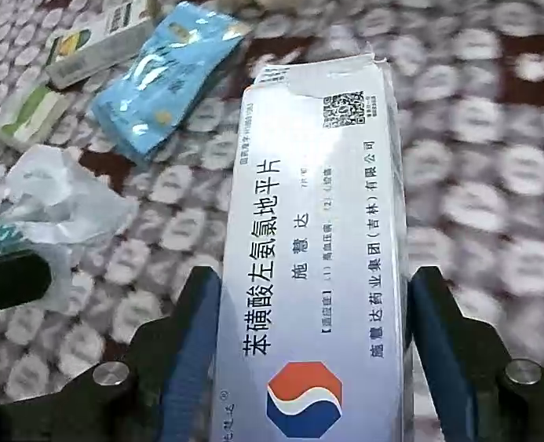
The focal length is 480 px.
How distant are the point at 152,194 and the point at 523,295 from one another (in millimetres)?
205

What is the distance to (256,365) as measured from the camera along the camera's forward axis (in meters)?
0.108

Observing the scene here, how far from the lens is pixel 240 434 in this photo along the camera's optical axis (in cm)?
10.3

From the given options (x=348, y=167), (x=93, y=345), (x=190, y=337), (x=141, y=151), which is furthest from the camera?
(x=141, y=151)

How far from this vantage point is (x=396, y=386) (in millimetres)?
94

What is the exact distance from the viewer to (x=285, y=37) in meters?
0.318

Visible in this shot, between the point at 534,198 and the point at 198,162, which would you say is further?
the point at 198,162

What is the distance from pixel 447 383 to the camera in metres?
0.083

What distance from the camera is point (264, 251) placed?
4.67 inches

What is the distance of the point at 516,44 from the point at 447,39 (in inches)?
1.67

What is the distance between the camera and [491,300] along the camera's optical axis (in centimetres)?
17.6

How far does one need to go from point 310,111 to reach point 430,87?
0.142m

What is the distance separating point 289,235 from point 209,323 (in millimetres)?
29

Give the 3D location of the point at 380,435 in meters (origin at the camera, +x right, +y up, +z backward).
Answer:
(0.022, -0.045, -0.093)

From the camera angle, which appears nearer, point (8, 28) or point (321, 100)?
point (321, 100)

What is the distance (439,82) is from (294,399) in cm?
20.2

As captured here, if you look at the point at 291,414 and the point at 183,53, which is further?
the point at 183,53

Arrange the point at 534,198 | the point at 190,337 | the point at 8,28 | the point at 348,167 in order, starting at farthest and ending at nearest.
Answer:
the point at 8,28, the point at 534,198, the point at 348,167, the point at 190,337

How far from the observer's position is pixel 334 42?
0.911 feet

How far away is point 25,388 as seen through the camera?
217 millimetres

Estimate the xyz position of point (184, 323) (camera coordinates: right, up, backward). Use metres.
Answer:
(-0.018, -0.021, -0.096)

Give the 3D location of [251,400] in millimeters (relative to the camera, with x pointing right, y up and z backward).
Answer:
(-5, -41, -105)
